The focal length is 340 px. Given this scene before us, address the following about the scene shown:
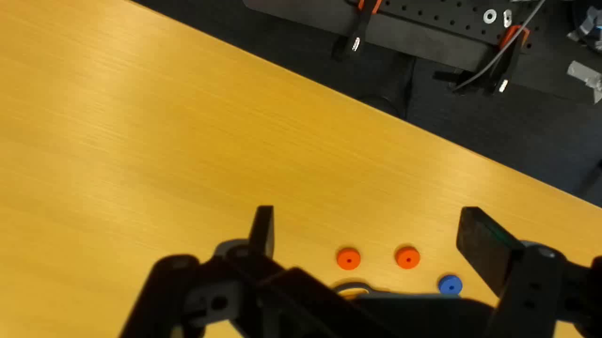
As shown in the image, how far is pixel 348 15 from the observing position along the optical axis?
0.508 m

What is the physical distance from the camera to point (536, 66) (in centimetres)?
52.8

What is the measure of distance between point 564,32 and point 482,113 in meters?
1.057

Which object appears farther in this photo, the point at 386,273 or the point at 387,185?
the point at 386,273

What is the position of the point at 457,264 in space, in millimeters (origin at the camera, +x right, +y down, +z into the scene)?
(248, 149, 553)

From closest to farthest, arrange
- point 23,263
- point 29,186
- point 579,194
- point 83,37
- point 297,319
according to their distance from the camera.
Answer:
point 297,319 → point 83,37 → point 29,186 → point 23,263 → point 579,194

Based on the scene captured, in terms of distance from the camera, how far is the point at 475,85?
56.2 cm

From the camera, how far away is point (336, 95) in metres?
0.459

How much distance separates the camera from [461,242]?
0.157 metres

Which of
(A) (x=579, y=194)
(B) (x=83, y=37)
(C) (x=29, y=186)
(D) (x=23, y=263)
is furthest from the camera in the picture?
(A) (x=579, y=194)

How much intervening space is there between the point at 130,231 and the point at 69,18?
0.962ft

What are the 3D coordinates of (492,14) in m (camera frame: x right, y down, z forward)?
(0.277, -0.229, 0.503)

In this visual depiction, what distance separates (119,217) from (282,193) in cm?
24.4

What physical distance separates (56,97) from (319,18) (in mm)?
375

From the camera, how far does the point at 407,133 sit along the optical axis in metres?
0.478

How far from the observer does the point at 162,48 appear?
43.3 cm

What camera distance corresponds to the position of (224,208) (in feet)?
1.670

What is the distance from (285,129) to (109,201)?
276mm

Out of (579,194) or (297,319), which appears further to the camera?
(579,194)

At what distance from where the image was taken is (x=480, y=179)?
50.5 cm

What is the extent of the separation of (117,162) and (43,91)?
124 mm

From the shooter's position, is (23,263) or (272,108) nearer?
(272,108)

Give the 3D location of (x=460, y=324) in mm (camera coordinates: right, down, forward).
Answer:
(39, 38, 86)
